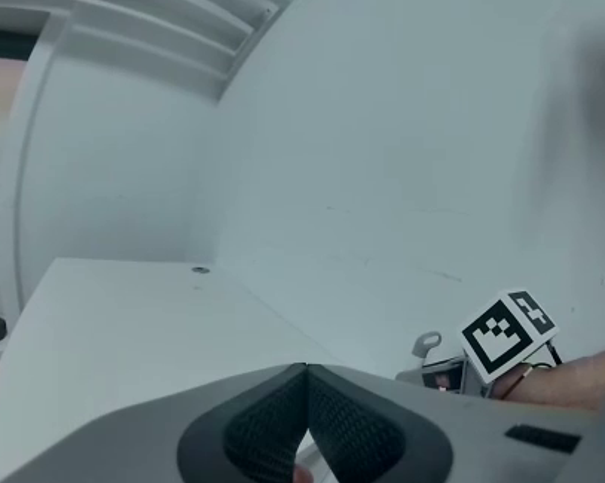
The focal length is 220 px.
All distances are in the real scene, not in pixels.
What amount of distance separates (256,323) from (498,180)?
0.580 meters

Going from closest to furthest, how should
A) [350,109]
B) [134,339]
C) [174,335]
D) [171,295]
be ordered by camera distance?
[134,339] → [174,335] → [350,109] → [171,295]

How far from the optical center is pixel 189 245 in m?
1.240

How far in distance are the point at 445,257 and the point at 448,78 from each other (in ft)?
1.150

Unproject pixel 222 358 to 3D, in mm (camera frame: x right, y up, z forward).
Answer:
(-150, -217, 374)

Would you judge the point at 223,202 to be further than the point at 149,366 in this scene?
Yes

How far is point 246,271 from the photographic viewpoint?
2.480ft

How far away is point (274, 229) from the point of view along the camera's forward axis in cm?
66.4

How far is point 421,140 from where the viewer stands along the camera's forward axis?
14.78 inches

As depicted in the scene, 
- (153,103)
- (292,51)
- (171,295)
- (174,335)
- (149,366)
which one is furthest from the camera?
(153,103)

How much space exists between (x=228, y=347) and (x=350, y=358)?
0.836 feet

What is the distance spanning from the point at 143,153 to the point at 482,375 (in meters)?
1.467

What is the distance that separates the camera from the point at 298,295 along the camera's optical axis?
56.2cm

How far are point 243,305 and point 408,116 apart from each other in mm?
621

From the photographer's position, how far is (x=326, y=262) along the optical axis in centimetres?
51.0

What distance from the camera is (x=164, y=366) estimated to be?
0.311m

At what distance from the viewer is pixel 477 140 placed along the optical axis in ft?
0.996

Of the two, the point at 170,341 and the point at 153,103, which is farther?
the point at 153,103

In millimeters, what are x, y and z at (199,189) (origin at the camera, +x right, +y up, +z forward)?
(-583, 300, 1210)

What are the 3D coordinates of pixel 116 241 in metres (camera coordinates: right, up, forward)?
(-1.015, 0.012, 1.033)

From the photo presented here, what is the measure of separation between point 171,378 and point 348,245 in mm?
409

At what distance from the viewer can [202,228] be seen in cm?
110.0

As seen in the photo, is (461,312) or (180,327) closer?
(461,312)
